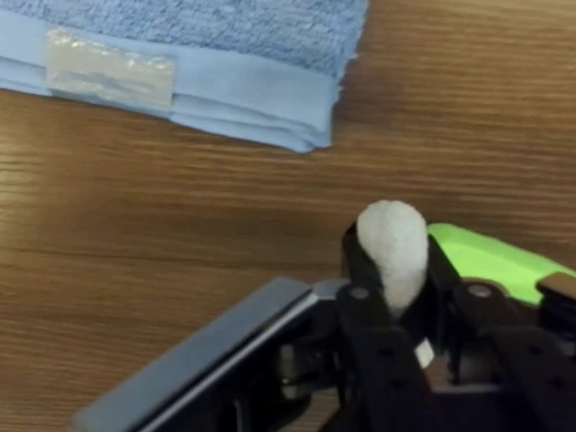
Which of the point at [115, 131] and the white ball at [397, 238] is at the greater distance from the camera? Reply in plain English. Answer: Given the point at [115, 131] and the white ball at [397, 238], the farther one from the lens is the point at [115, 131].
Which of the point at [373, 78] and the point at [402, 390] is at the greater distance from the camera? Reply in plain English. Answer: Given the point at [373, 78] and the point at [402, 390], the farther one from the lens is the point at [373, 78].
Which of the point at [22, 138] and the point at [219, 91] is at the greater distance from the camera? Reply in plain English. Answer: Given the point at [22, 138] and the point at [219, 91], the farther one from the lens is the point at [22, 138].
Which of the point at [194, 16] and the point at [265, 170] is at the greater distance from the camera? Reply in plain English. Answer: Given the point at [194, 16] and the point at [265, 170], the farther one from the lens is the point at [265, 170].
